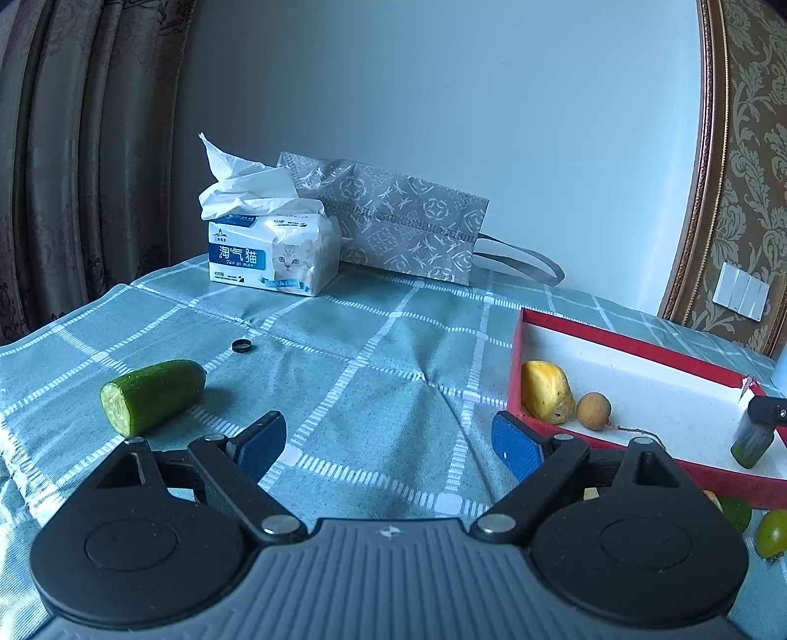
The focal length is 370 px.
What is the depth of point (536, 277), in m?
0.573
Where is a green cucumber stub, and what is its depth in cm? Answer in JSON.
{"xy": [137, 400], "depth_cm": 16.1}
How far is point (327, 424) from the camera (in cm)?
21.2
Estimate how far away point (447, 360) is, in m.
0.298
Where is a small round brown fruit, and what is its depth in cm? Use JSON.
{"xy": [594, 409], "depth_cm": 22.2}
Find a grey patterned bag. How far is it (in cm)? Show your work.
Pixel: (400, 223)
Edge pixels: (410, 274), (428, 182)
Size in the image = sqrt((428 - 410)**2 + (274 - 182)**2) = 94 px
Real size ~ 12.0 cm
Distance from the camera = focal length * real size / size in the image = 370 * 12.0 / 94 = 47.2 cm
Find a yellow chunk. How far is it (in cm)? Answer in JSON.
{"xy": [547, 399], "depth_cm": 22.6}
